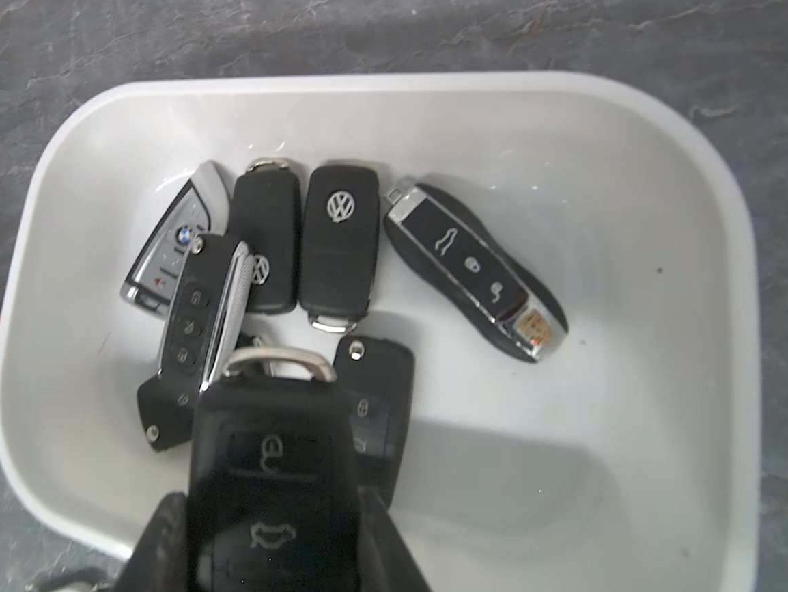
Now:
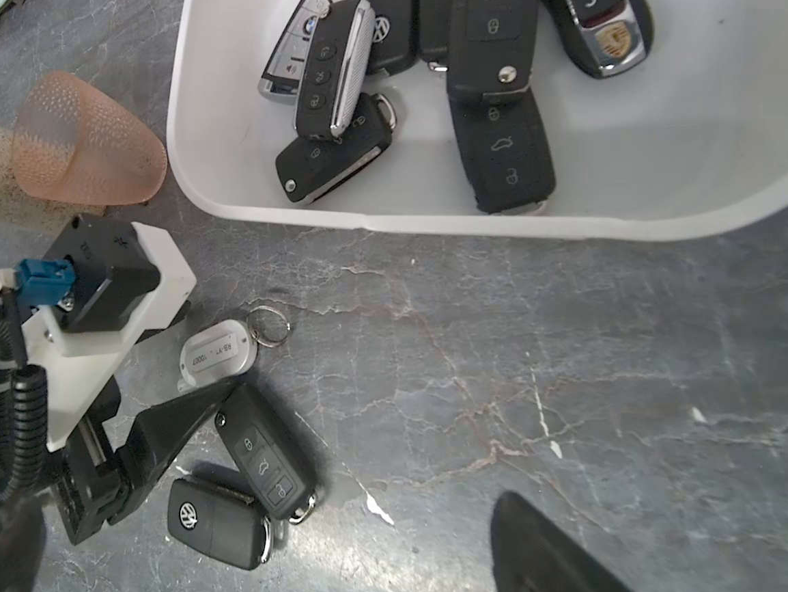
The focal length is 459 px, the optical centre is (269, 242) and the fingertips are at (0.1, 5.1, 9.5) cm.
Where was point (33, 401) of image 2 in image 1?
out of view
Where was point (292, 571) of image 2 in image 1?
out of view
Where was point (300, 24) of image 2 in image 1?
[172, 231]
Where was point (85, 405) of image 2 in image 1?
out of view
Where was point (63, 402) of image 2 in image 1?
out of view
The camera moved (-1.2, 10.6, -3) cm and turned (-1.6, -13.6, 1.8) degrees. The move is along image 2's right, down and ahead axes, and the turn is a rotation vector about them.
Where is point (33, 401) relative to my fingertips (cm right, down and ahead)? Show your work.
Match in image 1: out of view, so can't triangulate
Depth by eye ≈ 14.6 cm
Right of the camera ≈ -7.5 cm
Down from the camera ≈ 4.7 cm
From the fingertips = (right, down, depth) - fingertips = (-7.5, 4.7, 14.6) - (0.1, 5.1, 9.5) = (-7.6, -0.4, 5.1) cm
If I closed now, would that point be between the fingertips? no
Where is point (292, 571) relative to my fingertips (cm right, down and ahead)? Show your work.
Match in image 1: out of view, so can't triangulate
Depth by eye ≈ 24.3 cm
Right of the camera ≈ 1.3 cm
Down from the camera ≈ 16.3 cm
From the fingertips = (right, down, depth) - fingertips = (1.3, 16.3, 24.3) - (0.1, 5.1, 9.5) = (1.2, 11.2, 14.8) cm
If I closed now, would that point be between the fingertips? no
